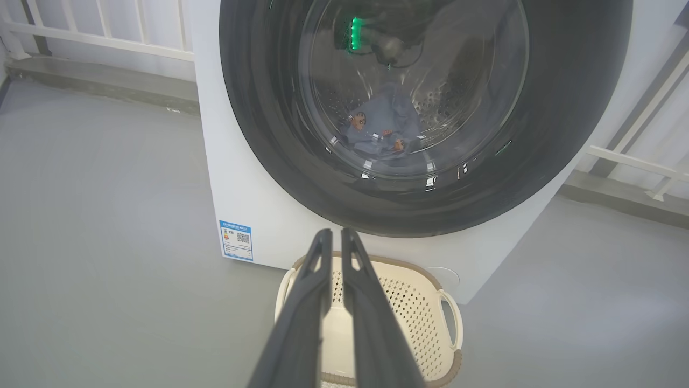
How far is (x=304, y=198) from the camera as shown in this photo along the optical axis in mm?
449

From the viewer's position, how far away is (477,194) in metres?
0.40

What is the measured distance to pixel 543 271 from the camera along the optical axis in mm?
836

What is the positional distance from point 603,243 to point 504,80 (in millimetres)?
1169

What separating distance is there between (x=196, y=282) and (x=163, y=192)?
382mm

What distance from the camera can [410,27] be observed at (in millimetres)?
330

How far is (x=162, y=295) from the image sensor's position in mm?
538

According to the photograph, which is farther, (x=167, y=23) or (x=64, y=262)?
(x=167, y=23)

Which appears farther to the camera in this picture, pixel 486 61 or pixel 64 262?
pixel 64 262

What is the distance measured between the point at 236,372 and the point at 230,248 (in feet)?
0.85

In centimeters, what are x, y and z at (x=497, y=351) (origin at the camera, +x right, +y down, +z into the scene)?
(33.8, 32.6, 58.0)

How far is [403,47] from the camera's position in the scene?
0.35 metres

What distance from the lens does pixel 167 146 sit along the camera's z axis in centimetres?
99.4

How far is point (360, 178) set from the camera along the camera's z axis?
1.414 feet

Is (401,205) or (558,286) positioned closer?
(401,205)

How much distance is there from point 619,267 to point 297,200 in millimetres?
1228

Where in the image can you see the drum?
[385, 130]

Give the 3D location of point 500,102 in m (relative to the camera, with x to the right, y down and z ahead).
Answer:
(0.210, -0.143, 0.354)
